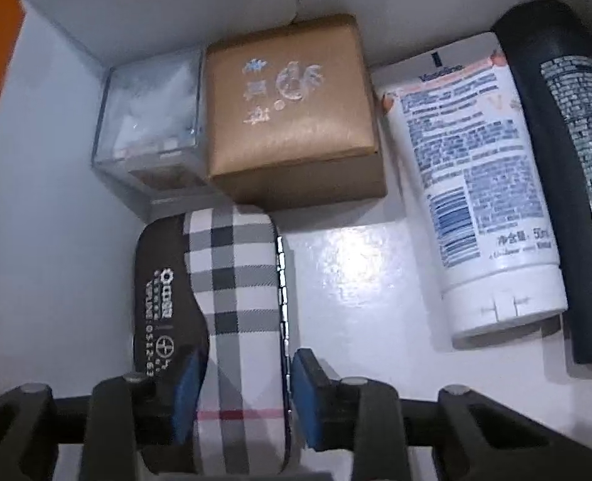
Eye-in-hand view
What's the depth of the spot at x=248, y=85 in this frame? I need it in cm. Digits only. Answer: 16.4
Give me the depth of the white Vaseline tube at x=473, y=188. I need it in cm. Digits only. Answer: 15.7
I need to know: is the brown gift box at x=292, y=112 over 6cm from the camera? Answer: yep
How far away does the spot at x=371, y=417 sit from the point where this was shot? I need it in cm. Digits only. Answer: 8.0
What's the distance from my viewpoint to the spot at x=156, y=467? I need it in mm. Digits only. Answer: 156
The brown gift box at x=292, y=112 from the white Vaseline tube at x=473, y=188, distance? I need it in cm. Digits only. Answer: 6.9
